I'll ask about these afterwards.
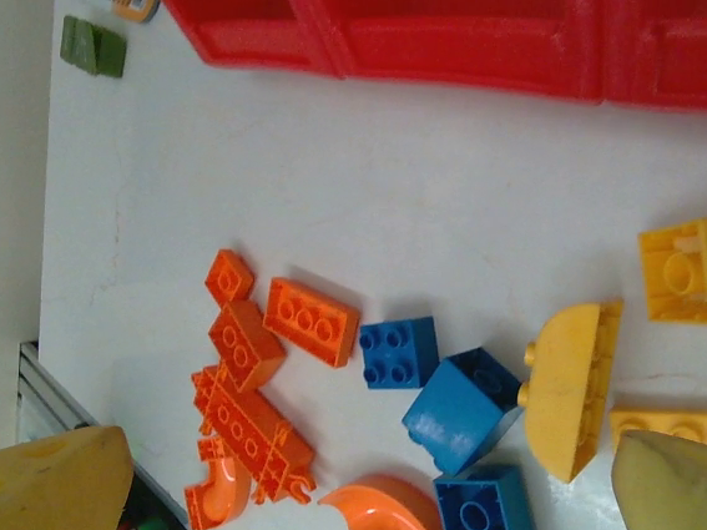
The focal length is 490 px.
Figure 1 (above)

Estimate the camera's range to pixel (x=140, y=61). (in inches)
16.9 inches

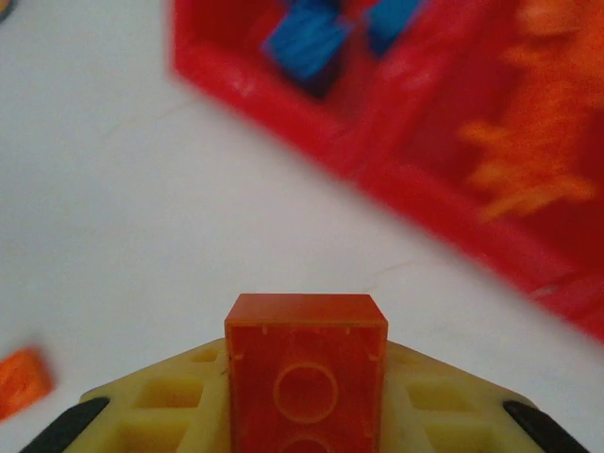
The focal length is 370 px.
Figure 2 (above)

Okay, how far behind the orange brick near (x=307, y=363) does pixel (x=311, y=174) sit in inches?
6.1 inches

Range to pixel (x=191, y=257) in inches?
8.9 inches

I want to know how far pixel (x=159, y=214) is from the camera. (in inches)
9.1 inches

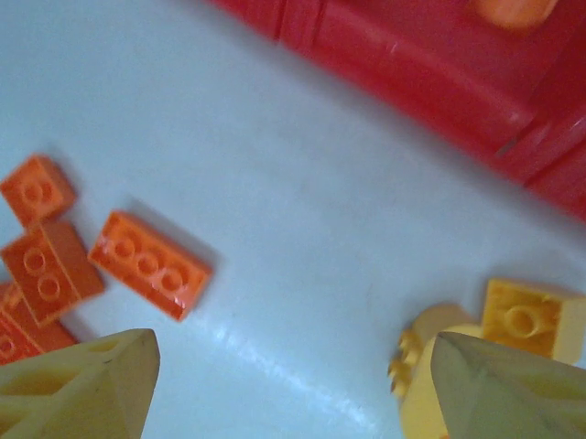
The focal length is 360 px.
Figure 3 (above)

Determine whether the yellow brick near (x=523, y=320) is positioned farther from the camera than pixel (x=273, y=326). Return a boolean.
false

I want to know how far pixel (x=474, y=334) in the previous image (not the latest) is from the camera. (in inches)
8.1 inches

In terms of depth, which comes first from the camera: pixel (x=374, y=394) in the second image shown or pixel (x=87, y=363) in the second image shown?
pixel (x=374, y=394) in the second image shown

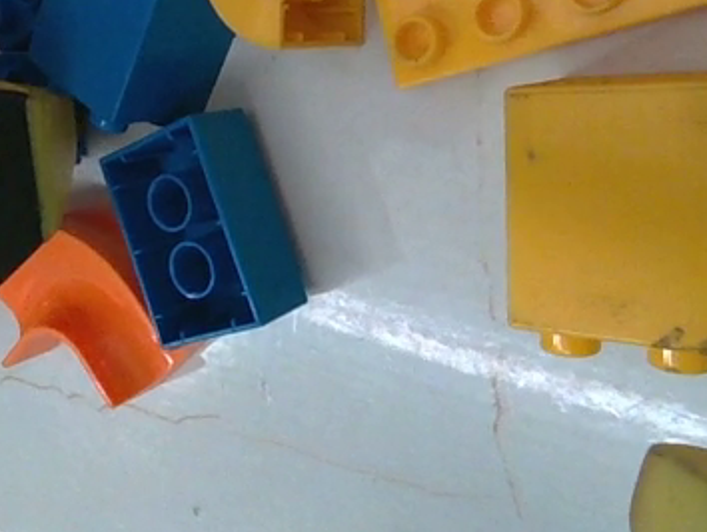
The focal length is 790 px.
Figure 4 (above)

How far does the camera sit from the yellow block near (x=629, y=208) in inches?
4.6 inches

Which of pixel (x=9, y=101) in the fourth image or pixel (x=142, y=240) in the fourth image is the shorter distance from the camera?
pixel (x=9, y=101) in the fourth image

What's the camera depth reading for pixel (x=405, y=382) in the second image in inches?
2.7 inches

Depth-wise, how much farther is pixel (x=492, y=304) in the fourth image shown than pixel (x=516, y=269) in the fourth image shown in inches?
1.5 inches

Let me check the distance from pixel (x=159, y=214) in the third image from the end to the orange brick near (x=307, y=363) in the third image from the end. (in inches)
7.4 inches

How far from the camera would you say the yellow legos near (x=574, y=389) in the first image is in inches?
6.4 inches

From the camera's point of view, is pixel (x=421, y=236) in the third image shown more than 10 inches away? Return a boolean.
false

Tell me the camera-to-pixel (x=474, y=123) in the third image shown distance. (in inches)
5.5 inches

